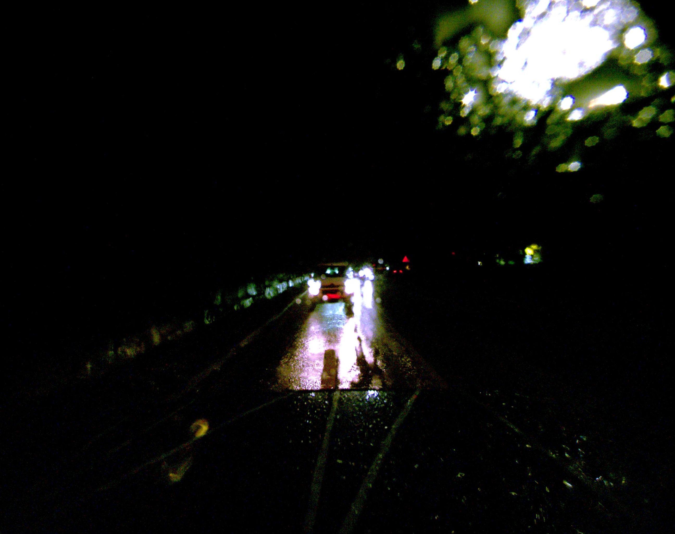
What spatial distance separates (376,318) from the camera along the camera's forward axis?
297 inches

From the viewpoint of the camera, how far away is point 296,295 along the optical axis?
42.6ft

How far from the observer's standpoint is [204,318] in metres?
5.39

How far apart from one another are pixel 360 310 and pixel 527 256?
8028 centimetres

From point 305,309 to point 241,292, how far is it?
271 centimetres

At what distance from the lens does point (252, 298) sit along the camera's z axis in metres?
8.59

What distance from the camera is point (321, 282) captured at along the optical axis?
9513 mm

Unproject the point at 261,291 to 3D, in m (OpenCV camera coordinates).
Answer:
(-3.05, 0.84, 9.31)

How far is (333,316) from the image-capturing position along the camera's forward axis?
27.4 feet

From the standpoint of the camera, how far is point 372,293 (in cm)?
1415

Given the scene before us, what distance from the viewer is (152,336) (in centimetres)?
386

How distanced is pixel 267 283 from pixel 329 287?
10.4 ft

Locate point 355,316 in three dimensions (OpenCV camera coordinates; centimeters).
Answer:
(56, 157, 790)

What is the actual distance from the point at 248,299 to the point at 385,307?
516 cm

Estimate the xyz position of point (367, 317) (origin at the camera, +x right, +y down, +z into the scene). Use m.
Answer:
(0.92, 1.58, 7.77)

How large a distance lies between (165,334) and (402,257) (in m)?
27.1

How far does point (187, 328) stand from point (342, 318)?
4.32 metres

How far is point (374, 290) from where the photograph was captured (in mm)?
15964
